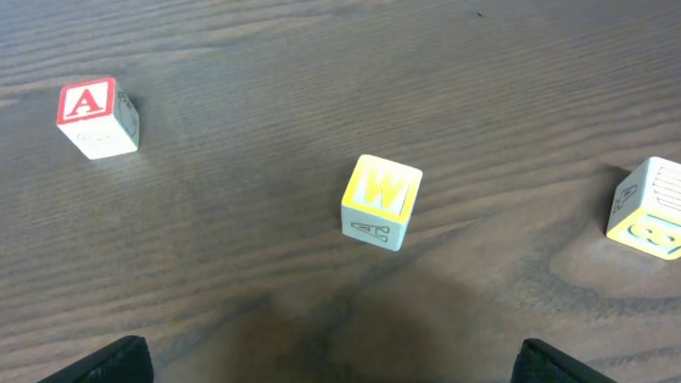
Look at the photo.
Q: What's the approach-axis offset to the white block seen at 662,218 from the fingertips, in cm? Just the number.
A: 7.9
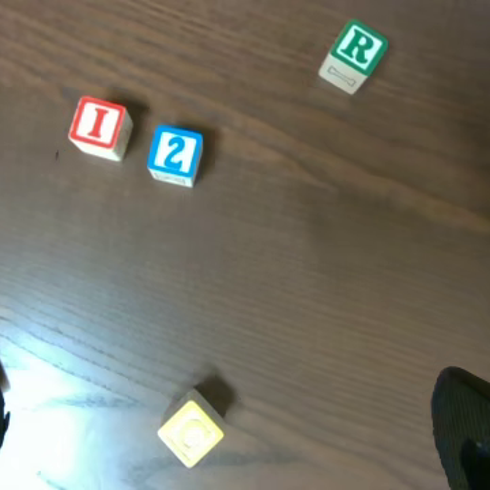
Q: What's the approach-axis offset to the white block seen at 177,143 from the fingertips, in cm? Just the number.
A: 20.8
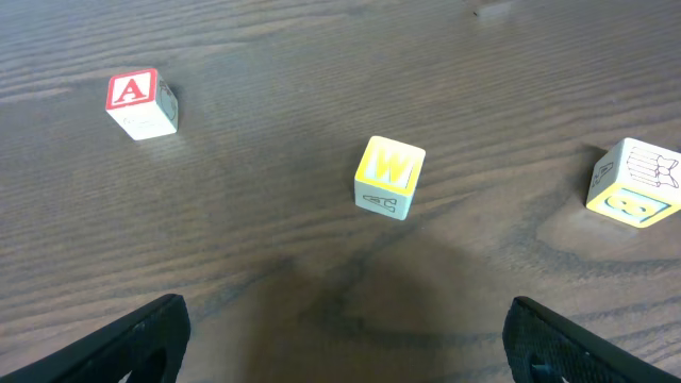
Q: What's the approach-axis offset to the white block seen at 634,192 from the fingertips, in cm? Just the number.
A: 7.9
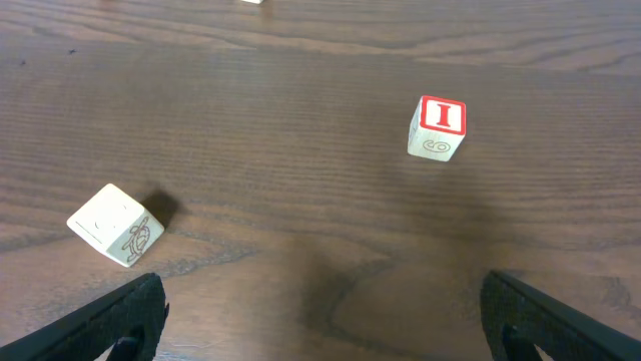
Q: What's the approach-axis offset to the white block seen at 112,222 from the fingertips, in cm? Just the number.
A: 7.2
